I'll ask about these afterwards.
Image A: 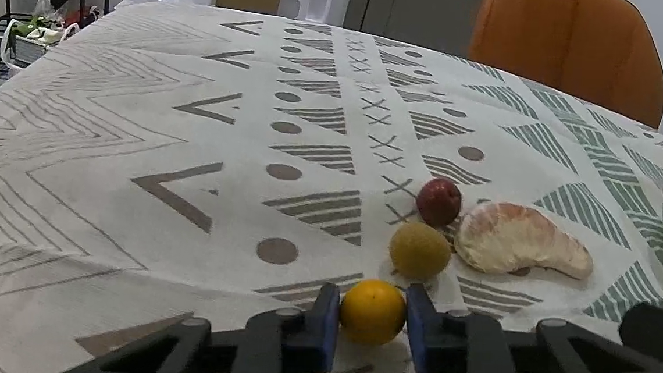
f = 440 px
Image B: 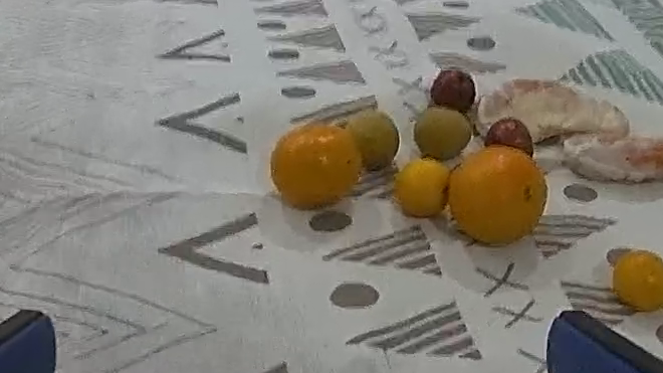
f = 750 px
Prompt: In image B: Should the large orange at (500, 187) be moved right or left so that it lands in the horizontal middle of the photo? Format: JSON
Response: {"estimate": "left"}

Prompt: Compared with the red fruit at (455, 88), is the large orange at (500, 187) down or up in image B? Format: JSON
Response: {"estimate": "down"}

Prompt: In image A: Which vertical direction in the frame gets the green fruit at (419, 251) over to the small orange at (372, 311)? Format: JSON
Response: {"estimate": "down"}

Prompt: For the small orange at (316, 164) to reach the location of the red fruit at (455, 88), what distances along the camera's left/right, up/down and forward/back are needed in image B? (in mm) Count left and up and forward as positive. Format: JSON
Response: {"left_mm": -74, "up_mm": 38, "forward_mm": 72}

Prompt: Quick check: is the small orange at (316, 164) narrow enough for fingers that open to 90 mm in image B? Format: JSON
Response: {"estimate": true}

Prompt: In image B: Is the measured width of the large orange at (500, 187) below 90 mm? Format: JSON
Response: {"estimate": true}

